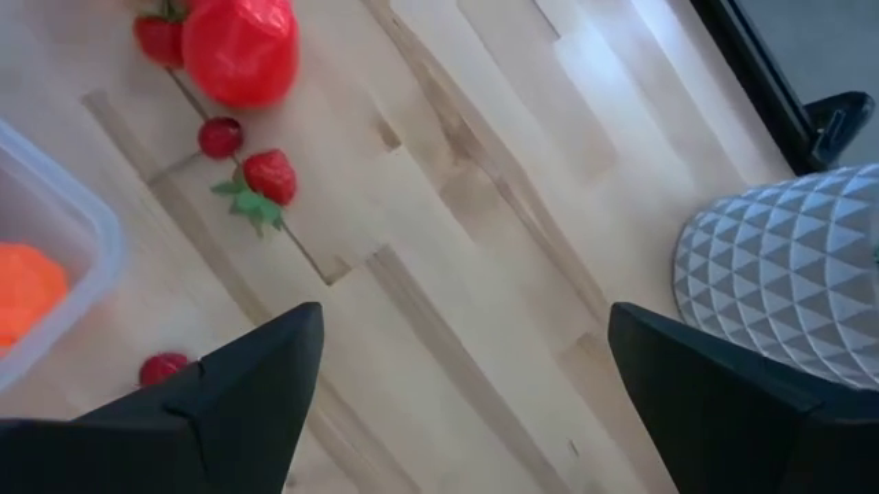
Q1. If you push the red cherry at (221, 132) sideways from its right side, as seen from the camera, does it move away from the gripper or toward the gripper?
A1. away from the gripper

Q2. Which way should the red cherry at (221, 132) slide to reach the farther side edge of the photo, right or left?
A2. right

